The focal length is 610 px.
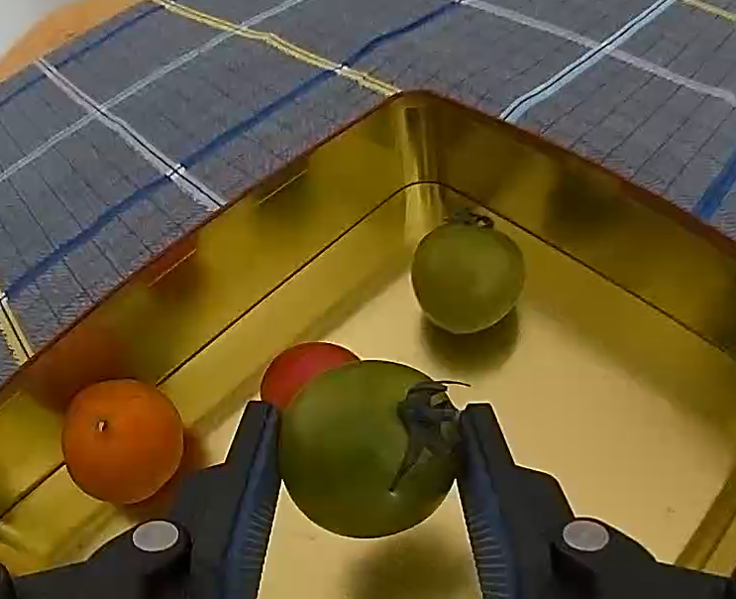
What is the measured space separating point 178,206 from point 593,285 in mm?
184

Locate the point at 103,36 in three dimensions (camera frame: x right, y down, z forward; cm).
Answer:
(-20.8, -20.4, 41.4)

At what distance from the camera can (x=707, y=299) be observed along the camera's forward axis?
6.78 inches

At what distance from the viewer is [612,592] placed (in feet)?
0.210

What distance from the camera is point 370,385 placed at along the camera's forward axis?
0.112m

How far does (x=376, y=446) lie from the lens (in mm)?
104

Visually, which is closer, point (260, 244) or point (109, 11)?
point (260, 244)

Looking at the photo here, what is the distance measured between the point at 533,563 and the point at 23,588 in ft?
0.225

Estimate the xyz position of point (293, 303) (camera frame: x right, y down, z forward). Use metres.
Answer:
(-0.027, 0.002, 0.225)

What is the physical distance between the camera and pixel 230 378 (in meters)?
0.210

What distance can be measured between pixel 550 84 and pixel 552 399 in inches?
6.99

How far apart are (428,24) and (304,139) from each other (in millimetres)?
125

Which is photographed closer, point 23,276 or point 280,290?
point 280,290

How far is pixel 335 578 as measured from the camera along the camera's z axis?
0.164m

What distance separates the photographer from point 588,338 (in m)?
0.198

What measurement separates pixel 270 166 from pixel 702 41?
0.869 ft

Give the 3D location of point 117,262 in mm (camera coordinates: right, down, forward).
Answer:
(-111, -15, 254)

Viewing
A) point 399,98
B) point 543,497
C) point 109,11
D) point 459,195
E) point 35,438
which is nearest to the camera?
point 543,497

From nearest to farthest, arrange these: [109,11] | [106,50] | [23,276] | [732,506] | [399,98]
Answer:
[732,506] < [399,98] < [23,276] < [106,50] < [109,11]

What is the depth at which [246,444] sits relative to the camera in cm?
10.0

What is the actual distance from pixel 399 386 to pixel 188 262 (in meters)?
0.104

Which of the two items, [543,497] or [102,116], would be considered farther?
[102,116]

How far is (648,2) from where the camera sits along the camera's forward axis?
33.8 centimetres
